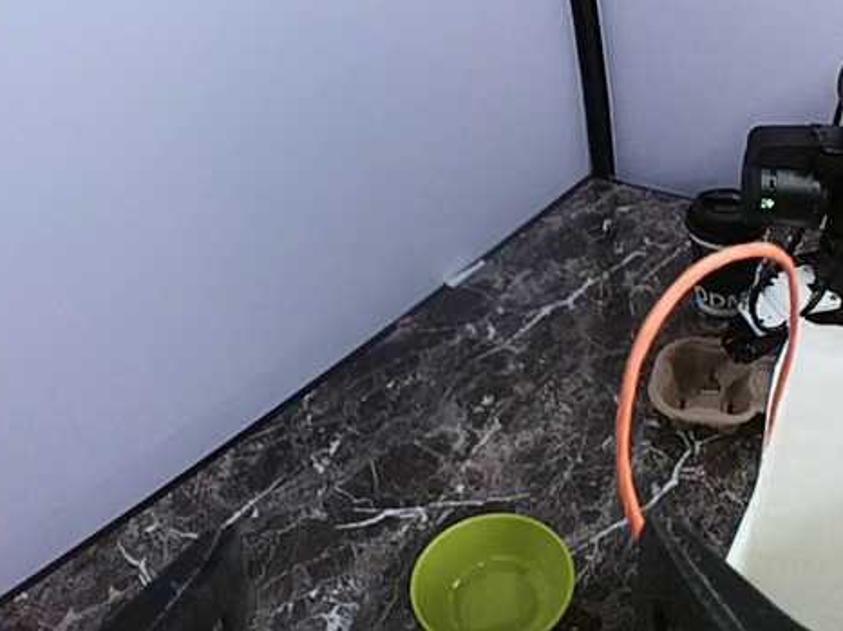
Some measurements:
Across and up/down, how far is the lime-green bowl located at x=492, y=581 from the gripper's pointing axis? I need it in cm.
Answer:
Right by 4.4 centimetres / down by 31.7 centimetres.
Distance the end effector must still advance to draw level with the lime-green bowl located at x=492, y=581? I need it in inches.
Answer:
8.1 inches.
